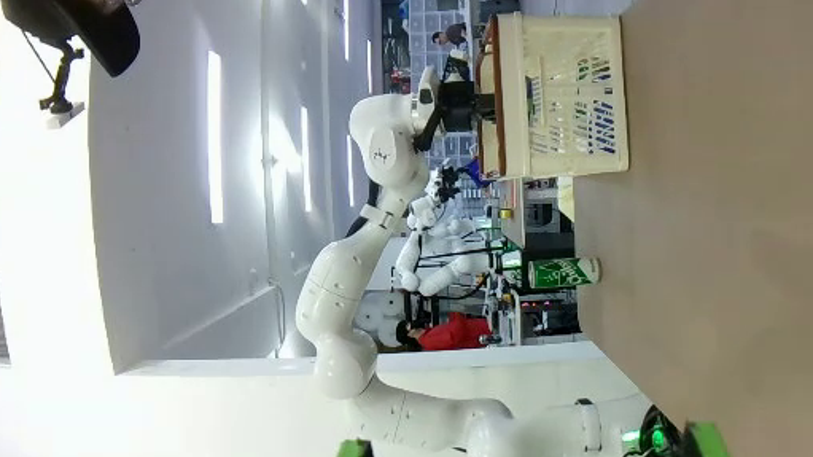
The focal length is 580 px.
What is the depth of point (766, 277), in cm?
48.2
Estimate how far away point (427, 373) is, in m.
1.524
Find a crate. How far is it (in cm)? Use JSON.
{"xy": [560, 64], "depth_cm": 79.6}
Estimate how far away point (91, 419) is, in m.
1.548
